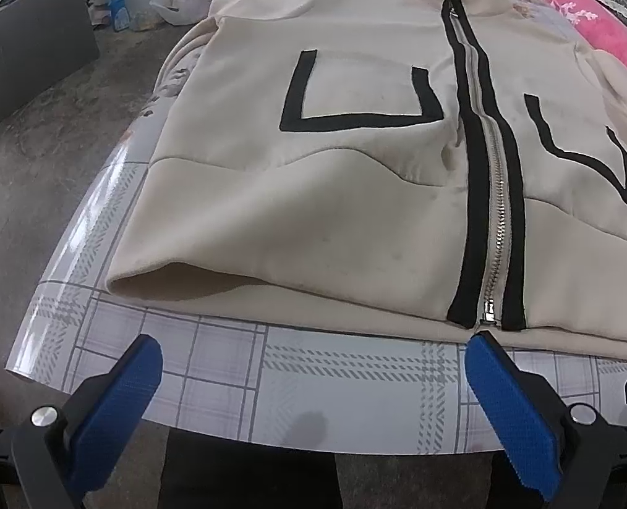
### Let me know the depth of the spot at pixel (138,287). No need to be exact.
15 cm

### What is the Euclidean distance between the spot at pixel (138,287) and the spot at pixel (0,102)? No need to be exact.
139 cm

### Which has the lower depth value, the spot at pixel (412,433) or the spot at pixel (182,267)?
the spot at pixel (412,433)

